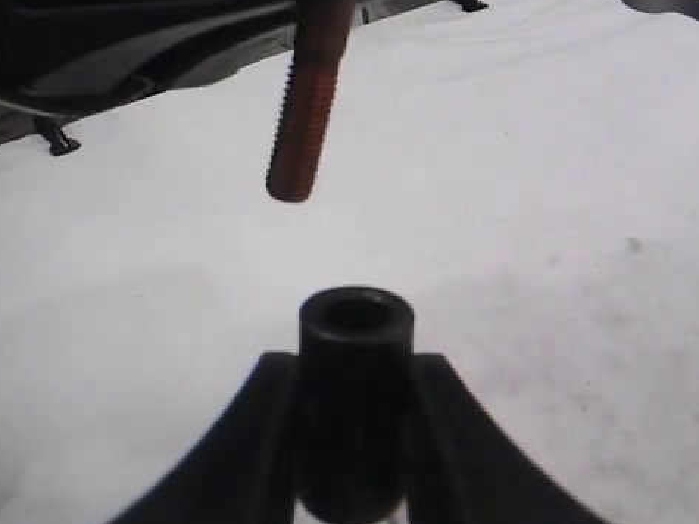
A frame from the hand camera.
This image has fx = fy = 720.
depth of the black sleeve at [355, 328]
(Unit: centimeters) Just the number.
11.2
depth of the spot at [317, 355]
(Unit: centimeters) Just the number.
10.7
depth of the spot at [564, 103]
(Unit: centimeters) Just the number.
50.7
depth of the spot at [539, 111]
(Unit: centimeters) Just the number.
50.5
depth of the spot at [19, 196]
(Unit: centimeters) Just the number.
53.7
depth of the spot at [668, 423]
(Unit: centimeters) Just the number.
28.8
